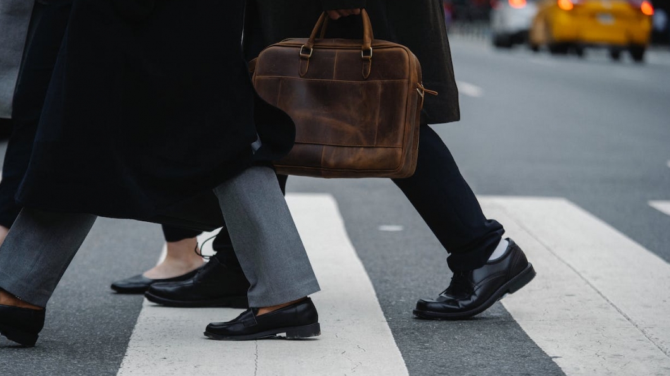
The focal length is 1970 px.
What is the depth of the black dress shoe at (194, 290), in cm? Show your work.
Edge pixels: (144, 294), (247, 296)
Real size across the view ≈ 33.6 cm
Size in pixels = √((247 - 144)² + (296 - 294)²) = 103 px
Depth = focal length · real size / size in pixels = 1970 · 33.6 / 103 = 642.6 cm
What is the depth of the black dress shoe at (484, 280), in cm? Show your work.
Edge pixels: (416, 318), (520, 247)
Real size across the view ≈ 39.4 cm
Size in pixels = √((520 - 416)² + (318 - 247)²) = 126 px
Depth = focal length · real size / size in pixels = 1970 · 39.4 / 126 = 616.0 cm
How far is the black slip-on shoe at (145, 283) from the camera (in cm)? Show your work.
Edge pixels: (110, 284), (195, 274)
Real size across the view ≈ 30.3 cm
Size in pixels = √((195 - 110)² + (284 - 274)²) = 86 px
Depth = focal length · real size / size in pixels = 1970 · 30.3 / 86 = 694.1 cm
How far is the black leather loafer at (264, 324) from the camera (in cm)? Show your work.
Edge pixels: (204, 335), (317, 314)
Real size across the view ≈ 32.7 cm
Size in pixels = √((317 - 204)² + (335 - 314)²) = 115 px
Depth = focal length · real size / size in pixels = 1970 · 32.7 / 115 = 560.2 cm
